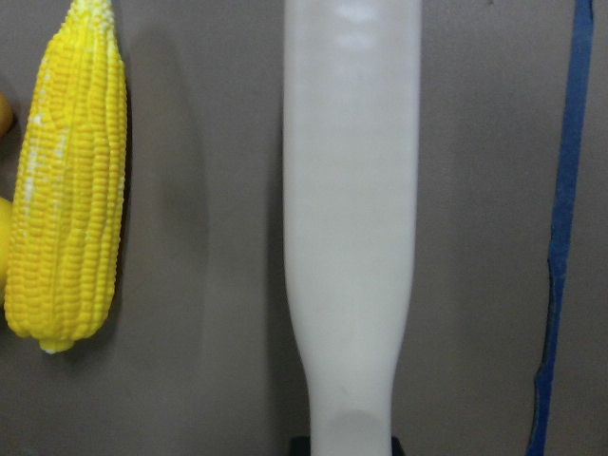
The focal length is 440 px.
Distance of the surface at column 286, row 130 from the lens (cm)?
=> 11.5 cm
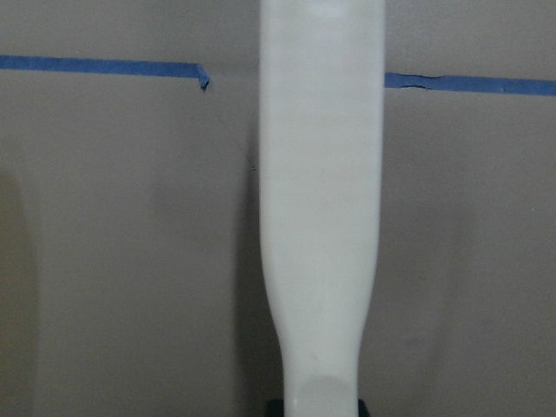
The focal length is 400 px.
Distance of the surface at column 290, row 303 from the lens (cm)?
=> 11.2 cm
